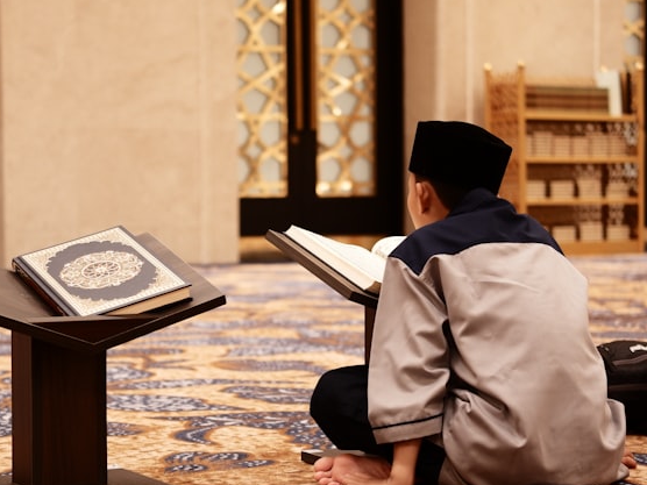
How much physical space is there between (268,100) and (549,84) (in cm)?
221

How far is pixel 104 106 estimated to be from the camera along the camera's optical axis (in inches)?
404

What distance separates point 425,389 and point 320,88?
856 cm

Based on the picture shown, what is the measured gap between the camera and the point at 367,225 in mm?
11476

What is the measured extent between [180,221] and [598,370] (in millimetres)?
7807

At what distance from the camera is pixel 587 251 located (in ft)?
38.2

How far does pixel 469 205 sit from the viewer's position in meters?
2.92

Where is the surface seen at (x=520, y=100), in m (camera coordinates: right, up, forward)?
(1.48, 1.07, 11.07)

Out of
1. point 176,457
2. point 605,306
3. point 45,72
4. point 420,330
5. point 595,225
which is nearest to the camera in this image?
point 420,330

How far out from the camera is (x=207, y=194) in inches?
416

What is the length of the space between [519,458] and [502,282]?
34cm

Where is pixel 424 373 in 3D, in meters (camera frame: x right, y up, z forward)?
(0.19, -0.25, 2.79)

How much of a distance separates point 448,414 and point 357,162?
8.68 m

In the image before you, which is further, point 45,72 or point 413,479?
point 45,72

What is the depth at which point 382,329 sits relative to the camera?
9.32 ft

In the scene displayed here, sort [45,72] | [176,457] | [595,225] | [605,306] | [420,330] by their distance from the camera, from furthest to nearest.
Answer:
[595,225], [45,72], [605,306], [176,457], [420,330]

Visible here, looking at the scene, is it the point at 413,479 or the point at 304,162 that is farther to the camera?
the point at 304,162

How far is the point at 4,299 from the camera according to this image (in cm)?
284

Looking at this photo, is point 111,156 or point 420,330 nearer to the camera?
point 420,330

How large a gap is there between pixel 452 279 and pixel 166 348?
10.1ft

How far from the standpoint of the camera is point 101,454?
291 centimetres

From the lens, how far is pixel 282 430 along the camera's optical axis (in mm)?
3775

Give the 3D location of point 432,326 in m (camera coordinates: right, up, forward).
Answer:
(0.21, -0.16, 2.81)
